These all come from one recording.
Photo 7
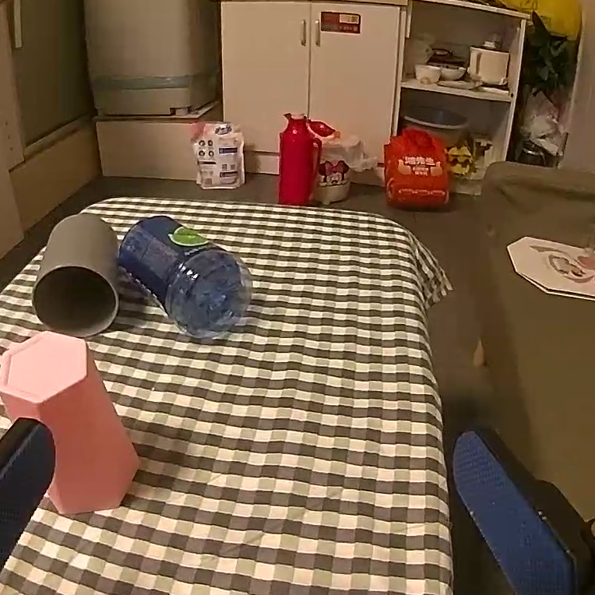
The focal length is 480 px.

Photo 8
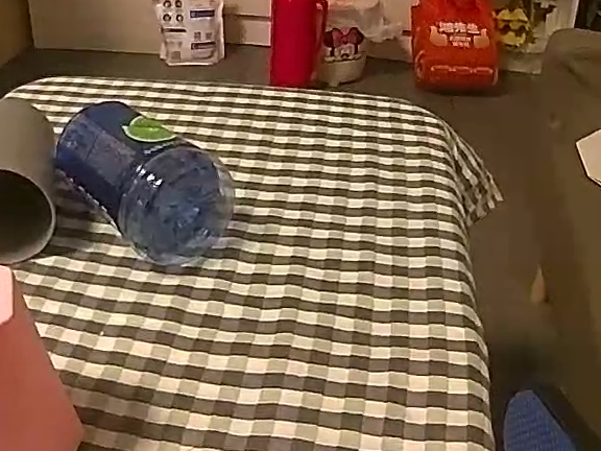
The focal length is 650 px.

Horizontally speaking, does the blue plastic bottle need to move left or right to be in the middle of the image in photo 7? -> right
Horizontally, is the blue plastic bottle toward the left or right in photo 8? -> left
